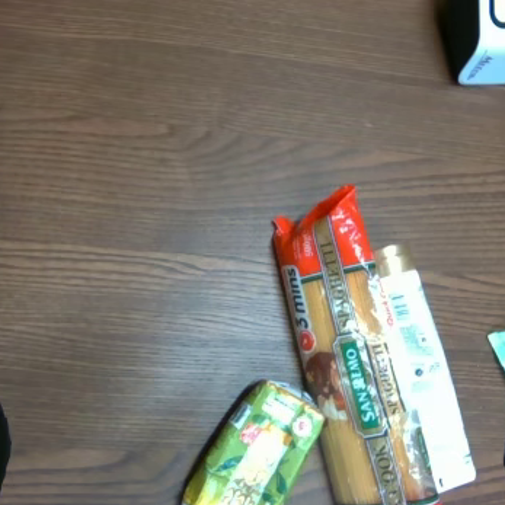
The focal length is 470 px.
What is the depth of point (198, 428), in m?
0.385
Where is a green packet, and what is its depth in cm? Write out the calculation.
Pixel: (245, 475)
Edge pixels: (215, 443), (292, 483)
Span in pixels = √((292 − 215)² + (483 − 443)²) = 87 px
Real span ≈ 6.5 cm
Depth = focal length × real span ÷ span in pixels = 470 × 6.5 ÷ 87 = 35.1 cm
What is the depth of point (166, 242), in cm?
41.6
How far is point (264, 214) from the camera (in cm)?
43.8
